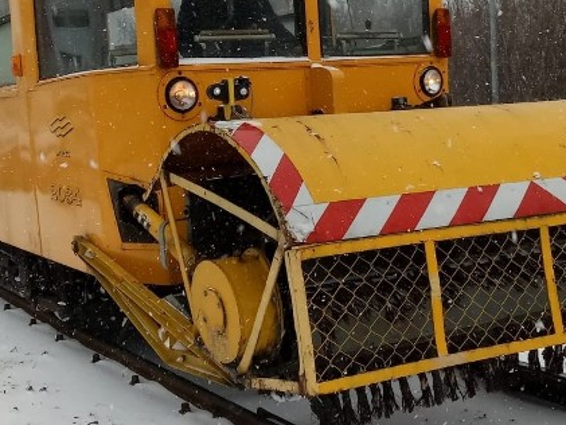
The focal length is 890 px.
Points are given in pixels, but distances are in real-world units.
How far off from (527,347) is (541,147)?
34.2 inches

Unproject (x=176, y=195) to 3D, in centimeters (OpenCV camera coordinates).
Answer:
(-53, -9, 448)

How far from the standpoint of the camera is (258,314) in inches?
139

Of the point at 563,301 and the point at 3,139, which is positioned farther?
the point at 3,139

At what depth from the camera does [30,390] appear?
5.49 meters

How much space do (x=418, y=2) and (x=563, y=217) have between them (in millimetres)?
2099

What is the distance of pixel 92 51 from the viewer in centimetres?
490

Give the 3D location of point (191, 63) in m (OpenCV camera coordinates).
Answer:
(-0.47, -0.76, 4.52)

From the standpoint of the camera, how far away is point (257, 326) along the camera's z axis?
11.6ft

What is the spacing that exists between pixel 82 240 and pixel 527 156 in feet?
8.65

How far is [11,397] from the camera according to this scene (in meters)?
5.40

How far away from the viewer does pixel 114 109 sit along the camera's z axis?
15.3 ft

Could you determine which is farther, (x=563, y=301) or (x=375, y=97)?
(x=375, y=97)

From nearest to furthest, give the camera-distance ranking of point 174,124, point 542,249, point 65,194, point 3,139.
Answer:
point 542,249, point 174,124, point 65,194, point 3,139

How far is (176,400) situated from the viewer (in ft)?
16.4

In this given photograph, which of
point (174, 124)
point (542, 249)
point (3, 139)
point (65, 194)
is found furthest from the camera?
point (3, 139)

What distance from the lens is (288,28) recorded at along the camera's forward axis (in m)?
4.83

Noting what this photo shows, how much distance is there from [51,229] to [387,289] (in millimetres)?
2687

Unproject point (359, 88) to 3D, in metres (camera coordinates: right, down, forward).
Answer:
(0.44, -0.71, 5.02)

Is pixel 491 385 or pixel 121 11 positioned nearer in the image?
pixel 491 385

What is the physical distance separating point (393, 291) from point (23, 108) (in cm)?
319

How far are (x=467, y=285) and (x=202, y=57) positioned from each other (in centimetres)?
185

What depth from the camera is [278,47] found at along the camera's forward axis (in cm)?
480
